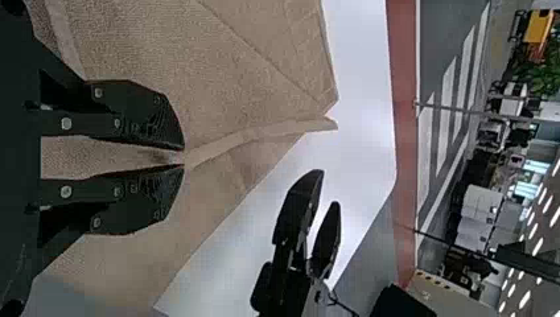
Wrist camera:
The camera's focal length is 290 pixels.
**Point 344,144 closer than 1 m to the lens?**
Yes

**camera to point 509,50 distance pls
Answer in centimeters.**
Roughly 795.3 cm

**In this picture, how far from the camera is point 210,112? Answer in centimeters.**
Roughly 29.7 cm

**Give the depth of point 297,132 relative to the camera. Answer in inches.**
Roughly 16.2 in

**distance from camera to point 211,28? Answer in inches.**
Roughly 10.7 in

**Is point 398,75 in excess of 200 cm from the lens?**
Yes

